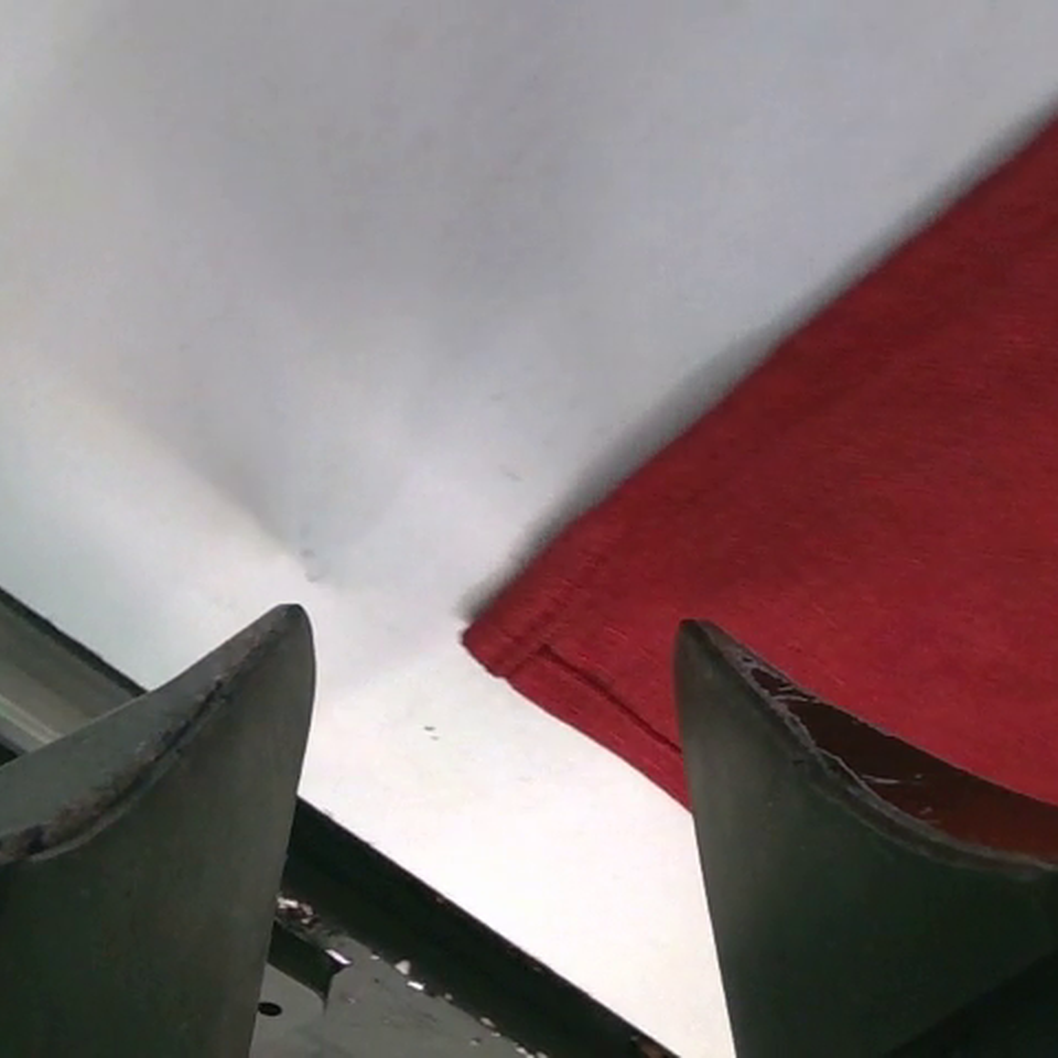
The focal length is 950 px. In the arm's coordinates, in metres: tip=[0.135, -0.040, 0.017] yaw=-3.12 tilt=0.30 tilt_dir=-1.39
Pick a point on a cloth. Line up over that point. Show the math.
Cloth: at (1037, 508)
Where the gripper would land: (488, 596)
Gap right in the picture ~ 0.084 m
Gap up in the picture ~ 0.020 m
Picture right, in the arm's axes = (cos(yaw), sin(yaw)) = (cos(-3.12), sin(-3.12)) = (-1.000, -0.022)
Picture up, in the arm's axes = (-sin(yaw), cos(yaw)) = (0.022, -1.000)
Move = gap right * picture right + gap up * picture up = 0.084 * (-1.000, -0.022) + 0.020 * (0.022, -1.000) = (-0.084, -0.022) m
New position = tip + move = (0.135, -0.040) + (-0.084, -0.022) = (0.051, -0.062) m
Length of the move = sqrt((-0.084)**2 + (-0.022)**2) = 0.087 m
Lined up already (within 0.02 m)? 0.087 >= 0.02, so no
